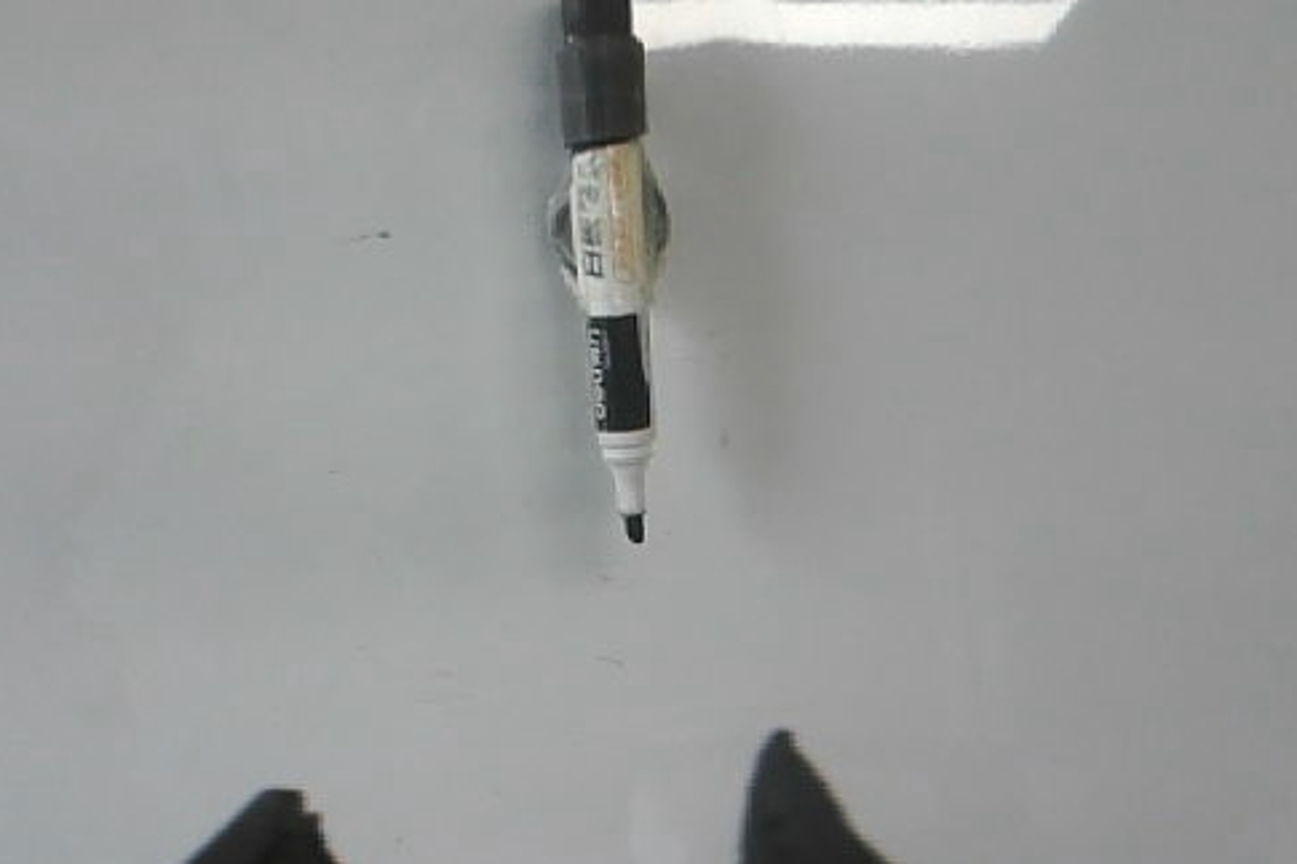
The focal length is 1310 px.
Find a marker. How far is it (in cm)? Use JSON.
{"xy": [600, 65], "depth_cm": 29.4}
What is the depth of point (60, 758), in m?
0.375
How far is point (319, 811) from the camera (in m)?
0.384
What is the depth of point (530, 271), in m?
0.333
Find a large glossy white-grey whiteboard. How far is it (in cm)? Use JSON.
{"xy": [148, 480], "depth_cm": 34.8}
